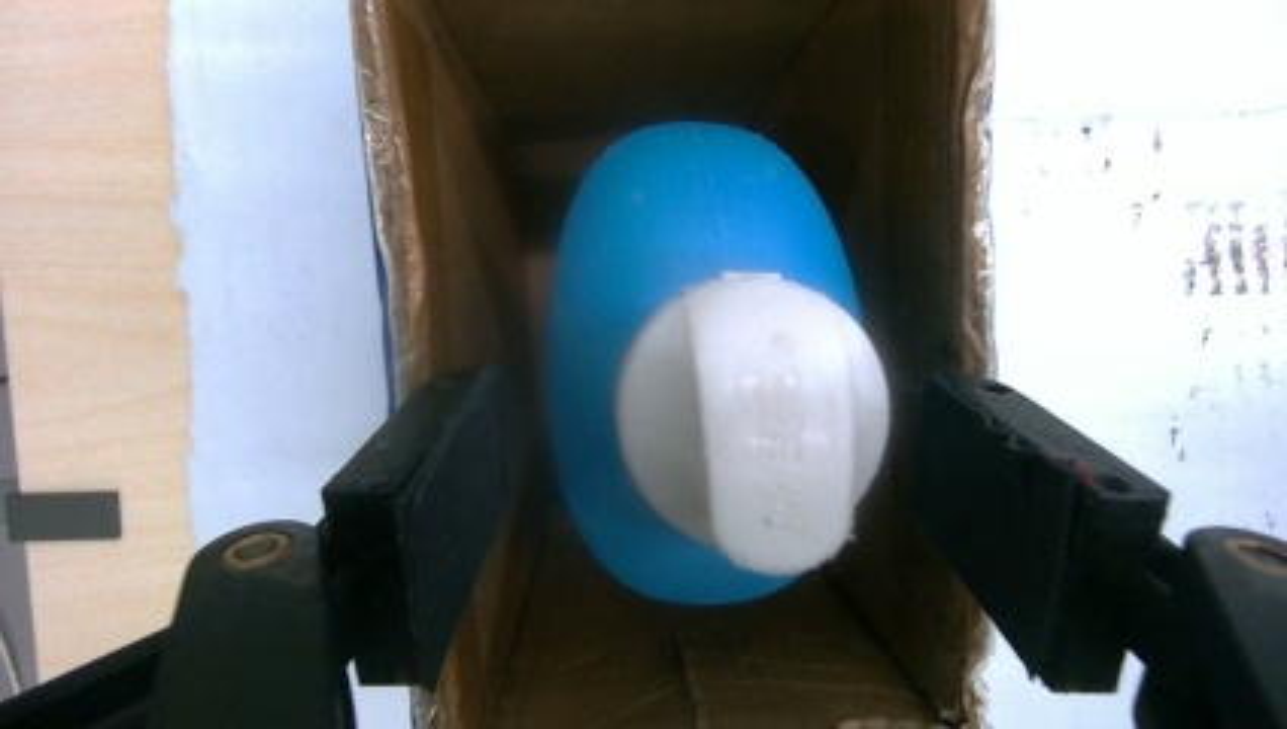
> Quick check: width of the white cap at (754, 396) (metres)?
about 0.032 m
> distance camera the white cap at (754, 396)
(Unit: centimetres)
about 7.1 cm
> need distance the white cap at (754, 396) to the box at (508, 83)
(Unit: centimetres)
about 15.3 cm
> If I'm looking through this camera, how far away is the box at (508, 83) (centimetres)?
about 18.8 cm
